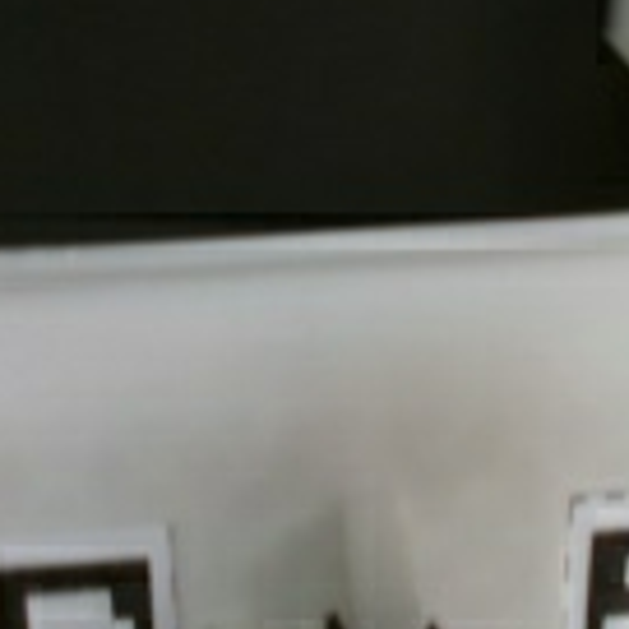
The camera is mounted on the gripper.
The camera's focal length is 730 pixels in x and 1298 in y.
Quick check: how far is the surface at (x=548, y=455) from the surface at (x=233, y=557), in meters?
Approximately 0.051m.
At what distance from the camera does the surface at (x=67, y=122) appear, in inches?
Roughly 5.7in.
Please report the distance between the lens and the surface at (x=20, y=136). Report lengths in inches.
Its depth is about 5.7in.
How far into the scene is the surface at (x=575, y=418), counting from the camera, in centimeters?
11.4cm.
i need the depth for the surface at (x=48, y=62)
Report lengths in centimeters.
Looks like 14.2cm.
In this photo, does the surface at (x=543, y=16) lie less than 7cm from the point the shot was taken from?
no
